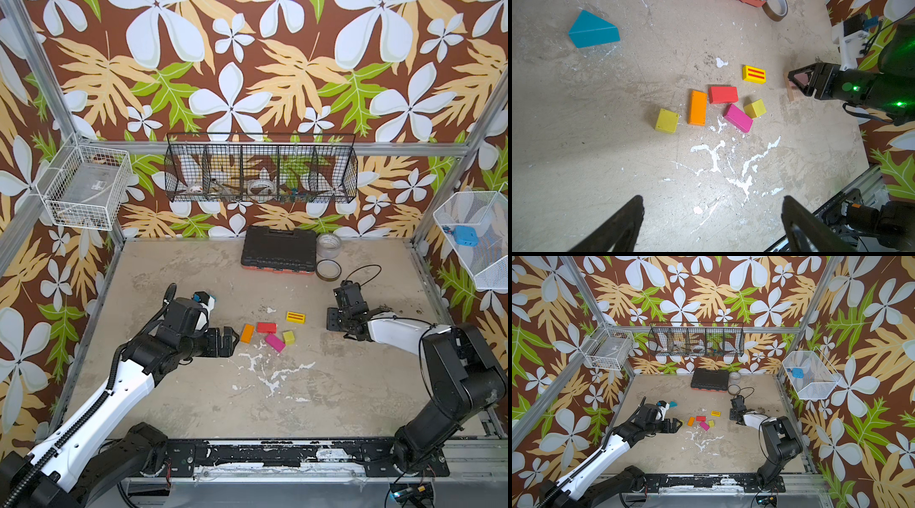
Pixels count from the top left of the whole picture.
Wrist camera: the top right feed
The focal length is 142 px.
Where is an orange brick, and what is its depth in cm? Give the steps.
Pixel: (697, 107)
Opposite edges: (696, 125), (699, 91)
Apparent size = √((699 - 696)² + (125 - 91)²) = 34 px
Physical size ≈ 5.8 cm
Depth = focal length · physical size / apparent size = 142 · 5.8 / 34 = 24.2 cm
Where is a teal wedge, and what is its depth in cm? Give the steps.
Pixel: (593, 32)
Opposite edges: (588, 46), (603, 19)
Apparent size = √((603 - 588)² + (46 - 19)²) = 31 px
Physical size ≈ 4.3 cm
Depth = focal length · physical size / apparent size = 142 · 4.3 / 31 = 19.7 cm
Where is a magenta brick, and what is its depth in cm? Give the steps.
Pixel: (738, 118)
Opposite edges: (726, 109), (750, 127)
Apparent size = √((750 - 726)² + (127 - 109)²) = 30 px
Physical size ≈ 6.4 cm
Depth = focal length · physical size / apparent size = 142 · 6.4 / 30 = 30.3 cm
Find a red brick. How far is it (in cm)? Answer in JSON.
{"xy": [723, 94], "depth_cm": 28.0}
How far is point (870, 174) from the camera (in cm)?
50.3
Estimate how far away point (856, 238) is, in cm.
41.4
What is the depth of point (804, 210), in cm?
7.8
